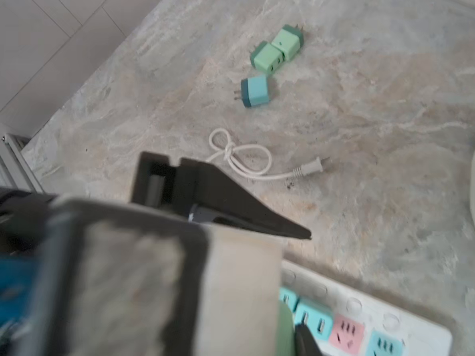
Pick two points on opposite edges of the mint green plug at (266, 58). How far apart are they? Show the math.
Actual size: about 5.3 cm
Edge pixels: (255, 49), (277, 67)
Apparent size = sqrt((277 - 255)^2 + (67 - 49)^2) = 28 px
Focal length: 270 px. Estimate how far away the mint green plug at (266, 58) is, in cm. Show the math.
Depth = focal length * actual size / apparent size = 270 * 5.3 / 28 = 51.1 cm
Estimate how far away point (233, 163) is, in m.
0.459
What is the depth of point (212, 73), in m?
0.543
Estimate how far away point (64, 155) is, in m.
0.572
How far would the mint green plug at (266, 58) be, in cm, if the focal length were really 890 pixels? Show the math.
Depth = focal length * actual size / apparent size = 890 * 5.3 / 28 = 168.5 cm
